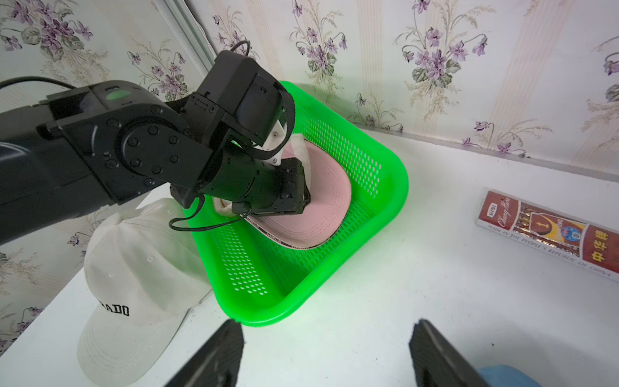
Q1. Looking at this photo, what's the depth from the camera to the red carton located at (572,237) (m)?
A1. Roughly 0.273 m.

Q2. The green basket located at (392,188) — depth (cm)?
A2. Around 29.9 cm.

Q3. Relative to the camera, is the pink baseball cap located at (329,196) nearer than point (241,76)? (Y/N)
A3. N.

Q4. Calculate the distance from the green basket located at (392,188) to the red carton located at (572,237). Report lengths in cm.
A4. 21.9 cm or so.

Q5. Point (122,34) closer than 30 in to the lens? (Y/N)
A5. Y.

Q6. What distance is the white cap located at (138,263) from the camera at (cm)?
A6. 32.8 cm from the camera.

